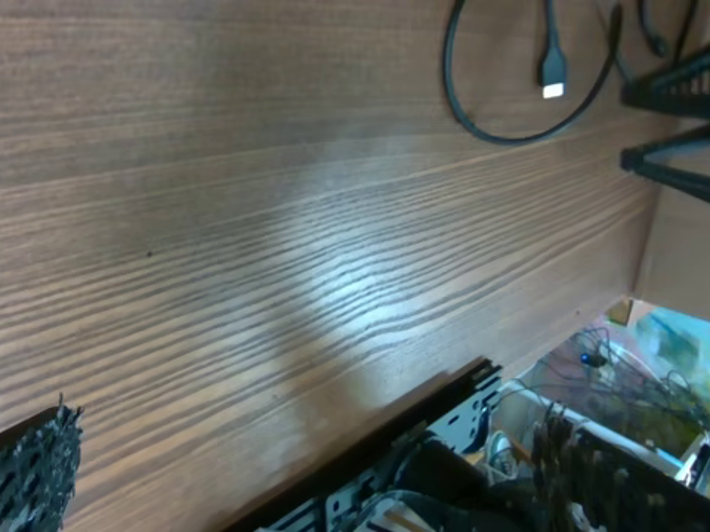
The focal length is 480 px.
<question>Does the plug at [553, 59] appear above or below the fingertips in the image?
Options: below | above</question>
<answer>above</answer>
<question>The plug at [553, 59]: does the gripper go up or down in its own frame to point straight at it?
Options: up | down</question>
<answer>up</answer>
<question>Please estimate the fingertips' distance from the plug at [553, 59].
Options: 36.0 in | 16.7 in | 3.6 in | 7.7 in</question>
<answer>16.7 in</answer>
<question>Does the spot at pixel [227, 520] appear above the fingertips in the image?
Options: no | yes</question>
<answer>no</answer>
